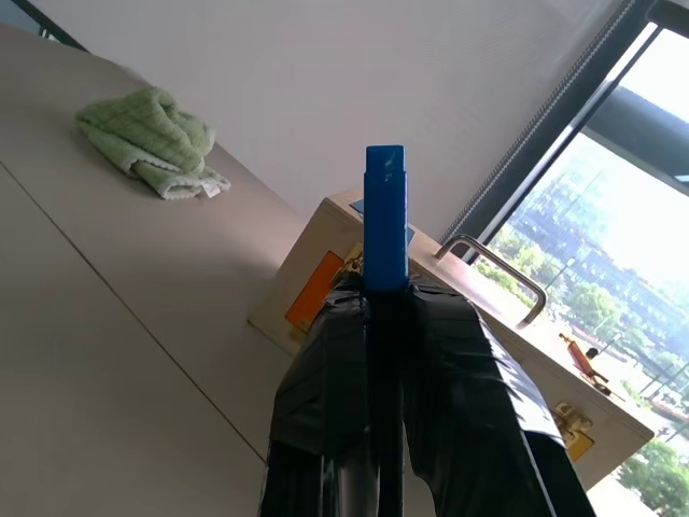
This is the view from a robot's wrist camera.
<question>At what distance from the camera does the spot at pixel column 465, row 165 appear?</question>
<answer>It's about 711 millimeters away.</answer>
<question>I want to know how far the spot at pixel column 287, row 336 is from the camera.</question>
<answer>About 341 millimeters.</answer>
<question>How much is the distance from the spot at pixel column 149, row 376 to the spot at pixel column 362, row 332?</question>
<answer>Approximately 232 millimeters.</answer>
